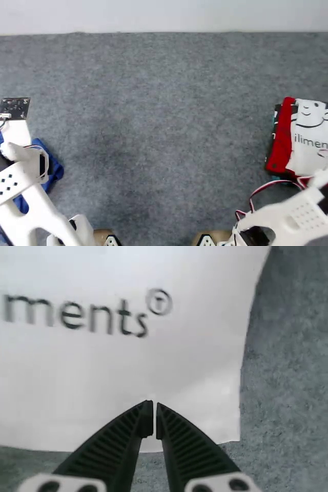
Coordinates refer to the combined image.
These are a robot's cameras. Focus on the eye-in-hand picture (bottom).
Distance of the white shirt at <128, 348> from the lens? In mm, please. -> 192 mm
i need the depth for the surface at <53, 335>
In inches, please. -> 7.1 in
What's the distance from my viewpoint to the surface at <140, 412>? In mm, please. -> 118 mm
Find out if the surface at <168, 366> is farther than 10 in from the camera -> no
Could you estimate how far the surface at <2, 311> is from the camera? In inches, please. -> 6.6 in
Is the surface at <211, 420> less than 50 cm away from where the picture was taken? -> yes
